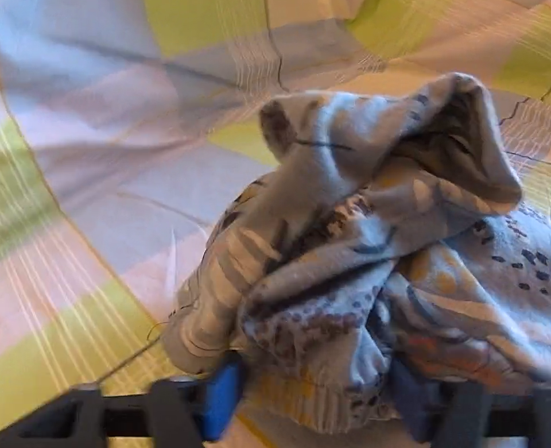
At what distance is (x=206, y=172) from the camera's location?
39.5 centimetres

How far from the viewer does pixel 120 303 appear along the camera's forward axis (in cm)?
26.5

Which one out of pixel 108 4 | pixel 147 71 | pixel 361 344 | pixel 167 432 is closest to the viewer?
pixel 167 432

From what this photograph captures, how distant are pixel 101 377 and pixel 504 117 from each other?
46.6cm

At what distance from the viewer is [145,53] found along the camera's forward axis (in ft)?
1.297

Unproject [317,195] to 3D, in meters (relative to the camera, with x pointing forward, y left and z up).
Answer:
(0.139, -0.013, 0.009)

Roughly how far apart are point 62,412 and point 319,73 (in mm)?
589

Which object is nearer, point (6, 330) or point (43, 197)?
point (6, 330)

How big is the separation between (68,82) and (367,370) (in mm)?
349

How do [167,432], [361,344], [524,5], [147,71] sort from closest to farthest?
[167,432] < [361,344] < [147,71] < [524,5]

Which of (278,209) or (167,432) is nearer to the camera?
(167,432)

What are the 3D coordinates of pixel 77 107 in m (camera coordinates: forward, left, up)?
(0.354, 0.182, 0.108)

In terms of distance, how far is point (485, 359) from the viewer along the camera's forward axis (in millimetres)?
133

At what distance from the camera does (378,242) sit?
13.6 cm

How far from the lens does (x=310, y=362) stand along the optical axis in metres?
0.135

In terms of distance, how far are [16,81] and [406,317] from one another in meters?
0.348

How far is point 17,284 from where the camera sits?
0.300m

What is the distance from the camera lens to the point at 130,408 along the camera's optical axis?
8.4cm

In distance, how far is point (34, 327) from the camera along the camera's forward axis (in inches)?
10.13

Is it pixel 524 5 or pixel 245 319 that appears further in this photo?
pixel 524 5

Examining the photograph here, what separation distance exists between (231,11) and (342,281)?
0.429 m

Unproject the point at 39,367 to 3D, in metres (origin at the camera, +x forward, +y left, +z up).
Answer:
(0.228, 0.150, -0.085)

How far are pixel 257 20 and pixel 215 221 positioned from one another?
30.7 centimetres
